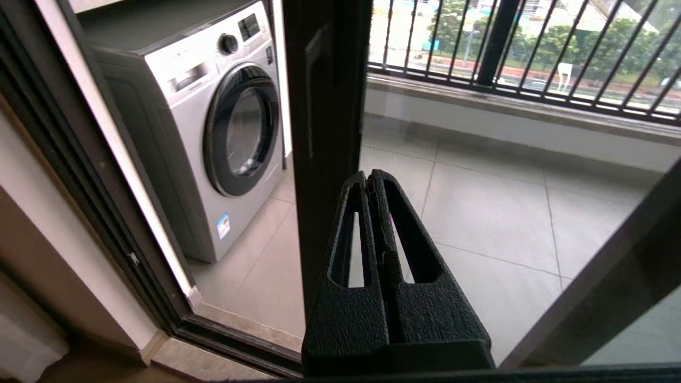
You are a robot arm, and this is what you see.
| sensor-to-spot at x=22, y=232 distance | 0.72 m |
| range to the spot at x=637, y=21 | 1.57 m |
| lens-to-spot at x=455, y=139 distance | 1.97 m |
